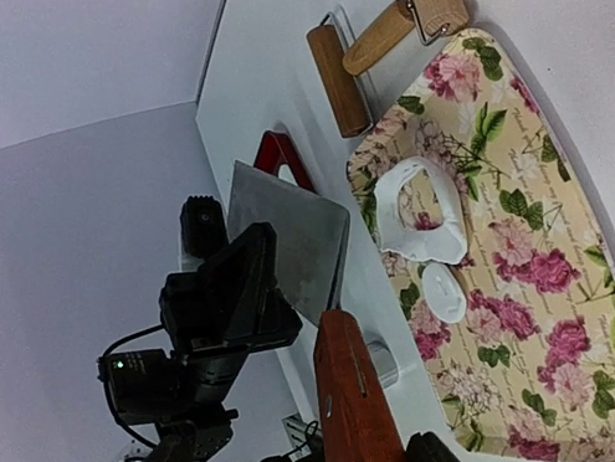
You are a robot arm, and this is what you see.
Prompt: Which is farther away in this picture, the point at (95, 253) or the point at (403, 329)?
Response: The point at (95, 253).

Prompt: How far away does the point at (114, 158) sit from the point where this was shot?
Response: Roughly 85.8 cm.

Prompt: Please tell me the depth of the point at (449, 296) as seen from the camera.
Response: Roughly 32.5 cm.

Prompt: What distance is the point at (244, 78) from the camera at?
Response: Roughly 60.5 cm.

Prompt: camera to the point at (6, 205) distance pls
Response: Roughly 74.3 cm.

